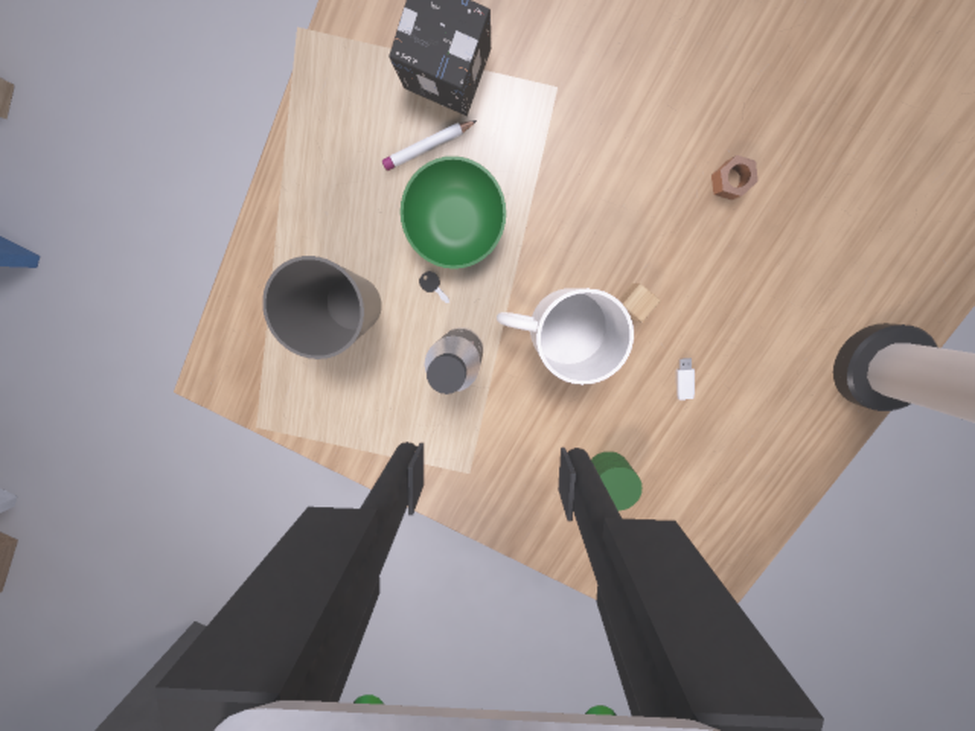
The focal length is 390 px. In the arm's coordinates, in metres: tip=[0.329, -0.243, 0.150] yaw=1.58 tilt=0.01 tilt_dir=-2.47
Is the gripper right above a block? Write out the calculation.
Block: at (639, 302)
Where the gripper would land: (496, 362)
Error right in the image ≈ 0.137 m
Error up in the image ≈ 0.070 m
Image right, in the arm's axes = (cos(yaw), sin(yaw)) = (cos(1.58), sin(1.58)) = (-0.009, 1.000)
Image up, in the arm's axes = (-sin(yaw), cos(yaw)) = (-1.000, -0.009)
Move = error right × image right + error up × image up = 0.137 × (-0.009, 1.000) + 0.070 × (-1.000, -0.009) = (-0.071, 0.136) m
New position = tip + move = (0.329, -0.243) + (-0.071, 0.136) = (0.258, -0.107) m
Distance to move = √((-0.071)² + 0.136²) = 0.153 m
Lined up (within 0.02 m)? 0.153 ≥ 0.02, so no
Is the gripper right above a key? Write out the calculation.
Key: at (431, 284)
Where the gripper would land: (496, 362)
Error right in the image ≈ -0.070 m
Error up in the image ≈ 0.082 m
Image right, in the arm's axes = (cos(yaw), sin(yaw)) = (cos(1.58), sin(1.58)) = (-0.009, 1.000)
Image up, in the arm's axes = (-sin(yaw), cos(yaw)) = (-1.000, -0.009)
Move = error right × image right + error up × image up = -0.070 × (-0.009, 1.000) + 0.082 × (-1.000, -0.009) = (-0.081, -0.071) m
New position = tip + move = (0.329, -0.243) + (-0.081, -0.071) = (0.248, -0.314) m
Distance to move = √((-0.081)² + (-0.071)²) = 0.108 m
Lined up (within 0.02 m)? 0.108 ≥ 0.02, so no
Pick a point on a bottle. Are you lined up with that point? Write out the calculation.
Bottle: at (450, 366)
Where the gripper would land: (496, 362)
Error right in the image ≈ -0.035 m
Error up in the image ≈ 0.020 m
Image right, in the arm's axes = (cos(yaw), sin(yaw)) = (cos(1.58), sin(1.58)) = (-0.009, 1.000)
Image up, in the arm's axes = (-sin(yaw), cos(yaw)) = (-1.000, -0.009)
Move = error right × image right + error up × image up = -0.035 × (-0.009, 1.000) + 0.020 × (-1.000, -0.009) = (-0.020, -0.035) m
New position = tip + move = (0.329, -0.243) + (-0.020, -0.035) = (0.309, -0.278) m
Distance to move = √((-0.020)² + (-0.035)²) = 0.040 m
Lined up (within 0.02 m)? 0.040 ≥ 0.02, so no
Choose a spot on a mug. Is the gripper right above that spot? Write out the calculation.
Mug: at (578, 334)
Where the gripper would land: (496, 362)
Error right in the image ≈ 0.085 m
Error up in the image ≈ 0.033 m
Image right, in the arm's axes = (cos(yaw), sin(yaw)) = (cos(1.58), sin(1.58)) = (-0.009, 1.000)
Image up, in the arm's axes = (-sin(yaw), cos(yaw)) = (-1.000, -0.009)
Move = error right × image right + error up × image up = 0.085 × (-0.009, 1.000) + 0.033 × (-1.000, -0.009) = (-0.034, 0.085) m
New position = tip + move = (0.329, -0.243) + (-0.034, 0.085) = (0.295, -0.158) m
Distance to move = √((-0.034)² + 0.085²) = 0.092 m
Lined up (within 0.02 m)? 0.092 ≥ 0.02, so no
